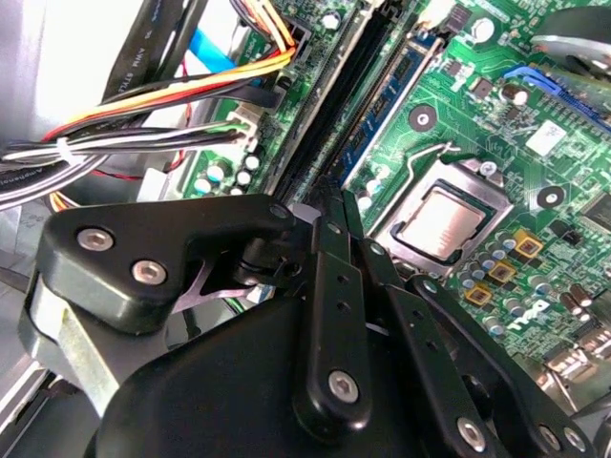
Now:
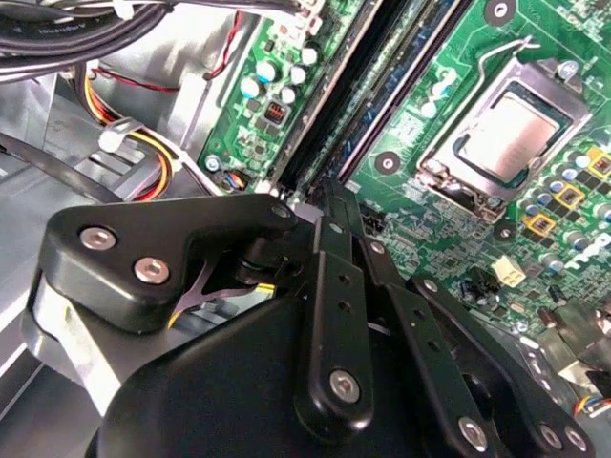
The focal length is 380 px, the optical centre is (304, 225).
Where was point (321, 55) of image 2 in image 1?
[266, 156]
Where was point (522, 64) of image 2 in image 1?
[446, 164]
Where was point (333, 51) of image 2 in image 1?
[276, 151]
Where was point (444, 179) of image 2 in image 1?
hidden
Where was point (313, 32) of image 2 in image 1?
[251, 149]
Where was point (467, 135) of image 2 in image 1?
[402, 221]
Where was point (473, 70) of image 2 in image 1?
[404, 166]
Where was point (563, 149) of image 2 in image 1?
[493, 231]
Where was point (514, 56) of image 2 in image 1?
[438, 158]
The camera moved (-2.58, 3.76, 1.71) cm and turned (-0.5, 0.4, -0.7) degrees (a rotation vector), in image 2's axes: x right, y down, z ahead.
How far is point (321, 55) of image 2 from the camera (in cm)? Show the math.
Same point in image 1: (266, 156)
Lens distortion: small
Without the rotation = (266, 156) rotated by (0.5, -0.4, 0.7) degrees = (264, 152)
Shift in y = 152 − 55 = 97 px
Pixels from centre = 152 − 225 = -73 px
Depth = (focal length × move down − pixels from centre × move ahead) ÷ shift = (380 × 3.76 − (-73) × 1.71) ÷ 97 = (1428.8 − (-124.83)) ÷ 97 = 1553.63 ÷ 97 = 16.0 cm
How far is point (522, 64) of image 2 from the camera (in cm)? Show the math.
Same point in image 1: (446, 164)
Lens distortion: small
Without the rotation = (446, 164) rotated by (0.5, -0.4, 0.7) degrees = (444, 162)
Shift in y = 162 − 64 = 98 px
Pixels from centre = 162 − 225 = -63 px
Depth = (focal length × move down − pixels from centre × move ahead) ÷ shift = (380 × 3.76 − (-63) × 1.71) ÷ 98 = (1428.8 − (-107.73)) ÷ 98 = 1536.53 ÷ 98 = 15.7 cm
